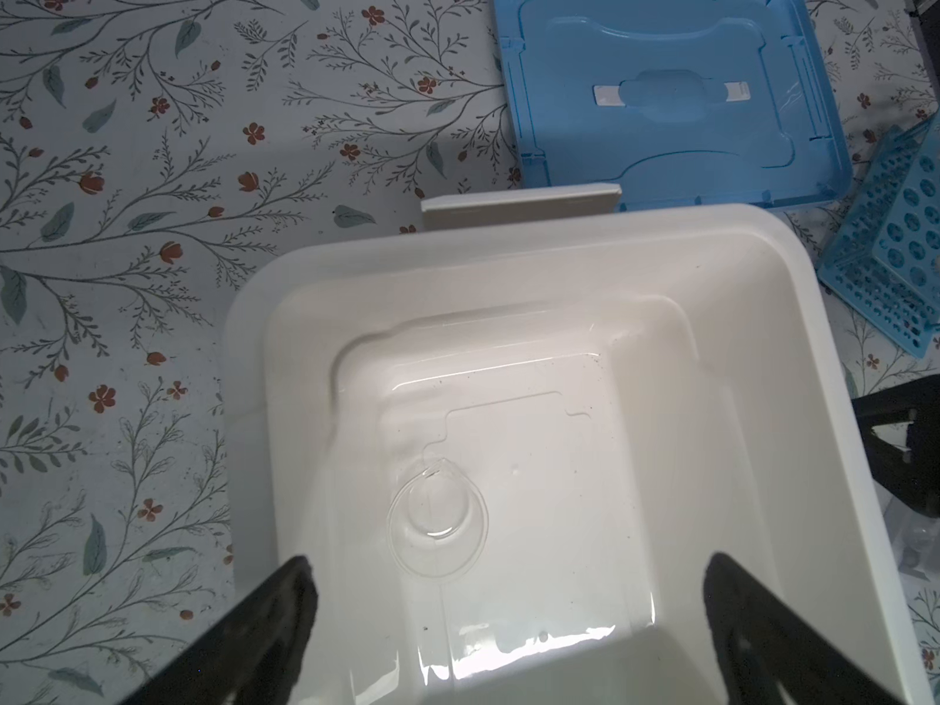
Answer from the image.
Operator: If the gripper sweeps from the far right of the camera view to the far left, does it pass the blue lid after or before passing its current position?
Robot: before
Operator: To spot the blue lid near the end of an edge-to-edge sweep of the photo, should the sweep begin at the right or left edge?
Robot: left
